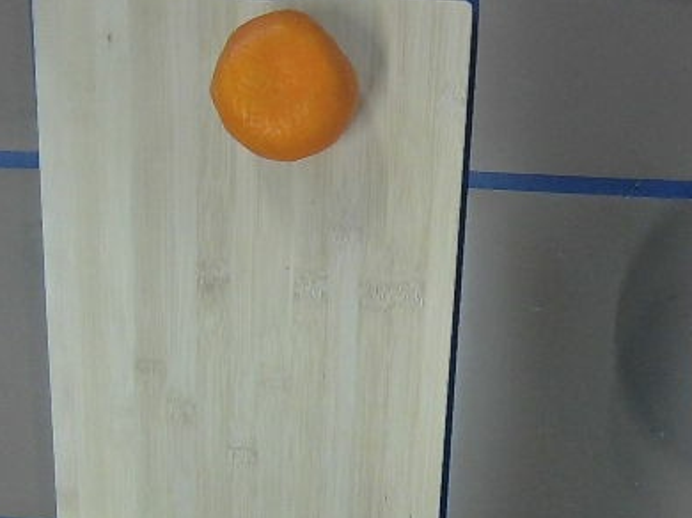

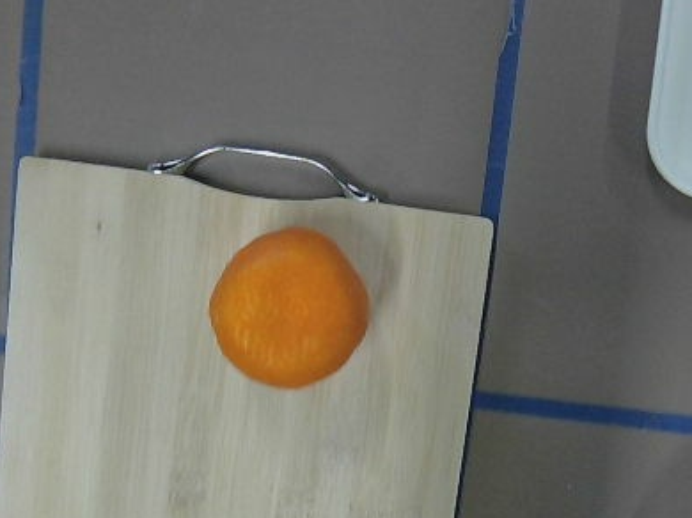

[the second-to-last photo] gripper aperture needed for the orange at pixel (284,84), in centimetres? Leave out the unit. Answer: 7.0
